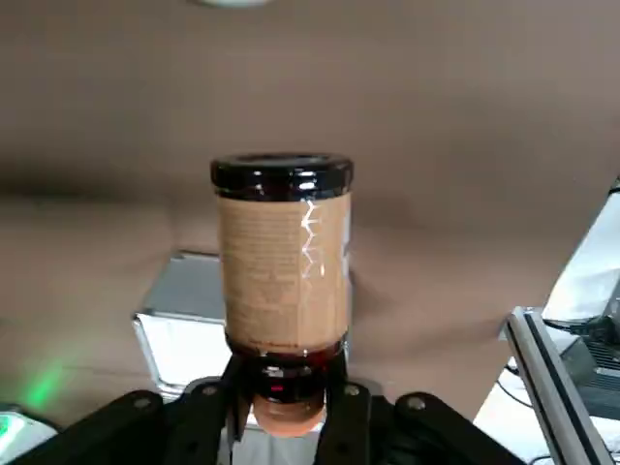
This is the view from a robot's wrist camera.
estimated depth of the iodophor seen at column 281, row 262 ... 106 millimeters
camera range to pixel column 385, row 346 ... 601 millimeters
depth of pixel column 561, row 126 ... 368 millimeters
pixel column 598, row 364 depth ... 514 millimeters
dist the iodophor seen at column 281, row 262 to pixel column 551, row 277 ... 497 millimeters
depth at pixel column 551, row 277 ... 484 millimeters
measured depth of pixel column 425, row 314 ... 549 millimeters
sensor-to-pixel column 410, row 417 distance ... 97 millimeters
